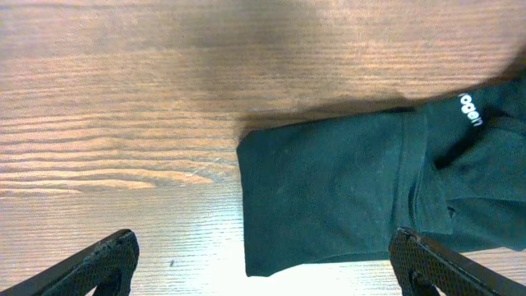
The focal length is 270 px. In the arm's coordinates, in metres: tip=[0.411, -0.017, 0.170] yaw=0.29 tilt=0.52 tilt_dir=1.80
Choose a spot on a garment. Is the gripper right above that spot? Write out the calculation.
Garment: pixel (351, 177)
Spot straight below the gripper: (258, 194)
Offset right in the image ≈ 0.086 m
Offset up in the image ≈ 0.017 m
Image right, in the arm's axes = (cos(yaw), sin(yaw)) = (cos(0.29), sin(0.29)) = (0.958, 0.286)
Image up, in the arm's axes = (-sin(yaw), cos(yaw)) = (-0.286, 0.958)
Move = offset right · image right + offset up · image up = 0.086 · (0.958, 0.286) + 0.017 · (-0.286, 0.958) = (0.078, 0.041) m
Target = tip + move = (0.411, -0.017) + (0.078, 0.041) = (0.489, 0.024) m
Distance to move = √(0.078² + 0.041²) = 0.088 m
Lined up (within 0.02 m)? 0.088 ≥ 0.02, so no
